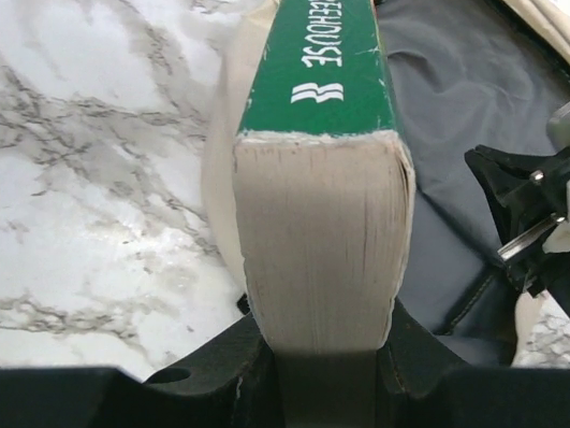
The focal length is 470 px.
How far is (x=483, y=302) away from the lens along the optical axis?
393mm

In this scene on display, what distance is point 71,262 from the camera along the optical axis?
0.357 metres

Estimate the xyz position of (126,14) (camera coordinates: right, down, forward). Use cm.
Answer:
(-12.3, -15.7, 39.2)

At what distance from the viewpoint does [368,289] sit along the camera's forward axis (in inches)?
3.06

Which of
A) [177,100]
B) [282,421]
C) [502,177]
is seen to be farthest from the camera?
[177,100]

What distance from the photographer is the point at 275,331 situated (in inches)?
3.33

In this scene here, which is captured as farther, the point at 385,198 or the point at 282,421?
the point at 282,421

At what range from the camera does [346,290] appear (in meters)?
0.078

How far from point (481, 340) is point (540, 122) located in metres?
0.197

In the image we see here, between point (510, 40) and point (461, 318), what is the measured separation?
240 millimetres

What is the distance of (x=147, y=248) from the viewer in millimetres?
367

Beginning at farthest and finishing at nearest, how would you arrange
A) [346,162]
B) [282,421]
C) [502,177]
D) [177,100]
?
[177,100]
[502,177]
[282,421]
[346,162]

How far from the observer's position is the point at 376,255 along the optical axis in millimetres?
73

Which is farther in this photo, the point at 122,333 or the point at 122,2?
the point at 122,2

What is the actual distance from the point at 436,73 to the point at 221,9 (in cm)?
18.9

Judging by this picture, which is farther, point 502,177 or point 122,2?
point 122,2

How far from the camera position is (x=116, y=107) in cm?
37.9

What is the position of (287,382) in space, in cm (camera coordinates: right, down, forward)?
(0.1, 3.3, 9.2)

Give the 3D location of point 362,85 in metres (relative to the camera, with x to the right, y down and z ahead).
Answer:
(0.014, -0.023, 0.082)

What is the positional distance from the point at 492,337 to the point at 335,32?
37.0 centimetres

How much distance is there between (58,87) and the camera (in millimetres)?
374

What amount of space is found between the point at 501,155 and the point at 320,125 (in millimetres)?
249
